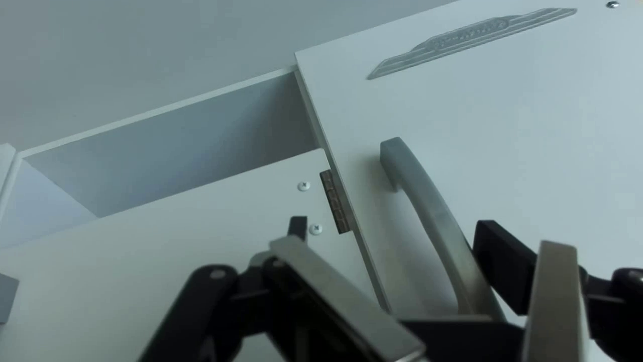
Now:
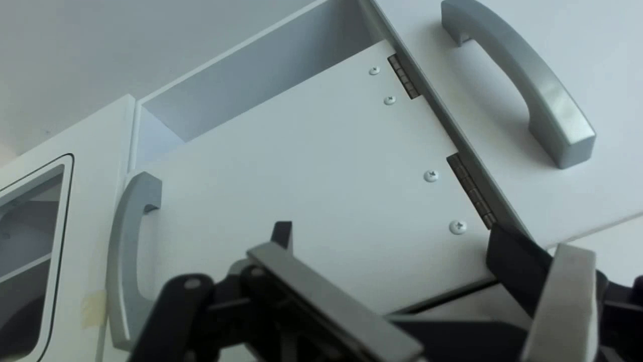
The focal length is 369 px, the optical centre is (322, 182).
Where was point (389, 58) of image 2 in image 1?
[321, 174]
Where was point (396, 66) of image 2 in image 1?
[328, 186]
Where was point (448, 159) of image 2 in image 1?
hidden
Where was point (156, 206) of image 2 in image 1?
[3, 320]
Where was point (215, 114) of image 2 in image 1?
[121, 176]
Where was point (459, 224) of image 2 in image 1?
out of view
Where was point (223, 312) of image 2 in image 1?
on the gripper
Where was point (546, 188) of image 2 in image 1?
out of view
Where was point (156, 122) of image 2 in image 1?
[42, 179]
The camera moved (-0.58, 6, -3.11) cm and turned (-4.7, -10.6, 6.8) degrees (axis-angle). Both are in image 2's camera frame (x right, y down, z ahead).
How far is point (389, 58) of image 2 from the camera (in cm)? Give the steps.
In image 1: (321, 174)
Lens distortion: small
With the camera's turn undone = (321, 174) rotated by (4.7, 10.6, -6.8) degrees = (387, 139)
Disparity in y = 139 − 58 = 81 px
Pixels from centre = 139 − 182 = -43 px
Depth = (focal length × move down − pixels from centre × move ahead) / disparity = (369 × 6 − (-43) × (-3.11)) / 81 = (2214 − 133.73) / 81 = 2080.27 / 81 = 25.7 cm
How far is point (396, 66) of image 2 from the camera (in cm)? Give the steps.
In image 1: (328, 186)
Lens distortion: small
With the camera's turn undone = (328, 186) rotated by (4.7, 10.6, -6.8) degrees = (396, 151)
Disparity in y = 151 − 66 = 85 px
Pixels from centre = 151 − 182 = -31 px
Depth = (focal length × move down − pixels from centre × move ahead) / disparity = (369 × 6 − (-31) × (-3.11)) / 85 = (2214 − 96.41) / 85 = 2117.59 / 85 = 24.9 cm
